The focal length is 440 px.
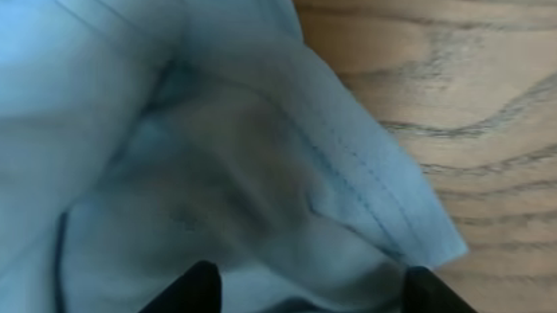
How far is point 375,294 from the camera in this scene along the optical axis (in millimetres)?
108

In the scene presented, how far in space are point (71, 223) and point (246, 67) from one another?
56 mm

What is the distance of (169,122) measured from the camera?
10.6cm

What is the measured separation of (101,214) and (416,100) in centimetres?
8.1

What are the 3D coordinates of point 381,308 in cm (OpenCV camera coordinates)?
(2.6, 3.8, 10.9)

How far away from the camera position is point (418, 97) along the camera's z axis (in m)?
0.105

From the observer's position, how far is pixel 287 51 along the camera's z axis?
102 millimetres

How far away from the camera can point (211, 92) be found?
105 millimetres

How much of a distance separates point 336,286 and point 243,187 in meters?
0.033

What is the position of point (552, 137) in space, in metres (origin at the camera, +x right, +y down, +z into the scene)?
(0.067, -0.004, 0.101)

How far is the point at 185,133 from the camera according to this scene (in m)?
0.106

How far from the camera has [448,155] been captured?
106 millimetres

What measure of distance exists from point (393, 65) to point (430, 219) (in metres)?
0.039

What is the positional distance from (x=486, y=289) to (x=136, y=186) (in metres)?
0.091

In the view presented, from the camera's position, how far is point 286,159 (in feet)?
0.342

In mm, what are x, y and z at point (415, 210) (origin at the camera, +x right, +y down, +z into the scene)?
(33, 13, 104)

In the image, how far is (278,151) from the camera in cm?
10.4

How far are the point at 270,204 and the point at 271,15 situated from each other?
0.045 metres
